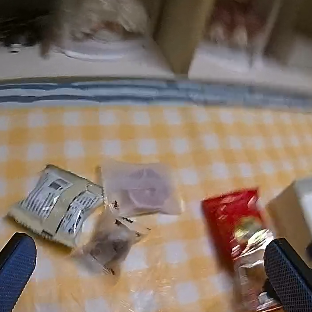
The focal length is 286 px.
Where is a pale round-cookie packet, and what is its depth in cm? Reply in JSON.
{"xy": [142, 189], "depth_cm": 25.7}
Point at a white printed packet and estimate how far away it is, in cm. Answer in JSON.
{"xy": [56, 206], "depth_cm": 21.2}
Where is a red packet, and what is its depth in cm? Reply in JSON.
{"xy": [240, 235], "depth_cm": 24.5}
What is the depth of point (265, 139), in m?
0.346
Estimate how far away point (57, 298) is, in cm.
18.7
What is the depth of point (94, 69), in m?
0.348
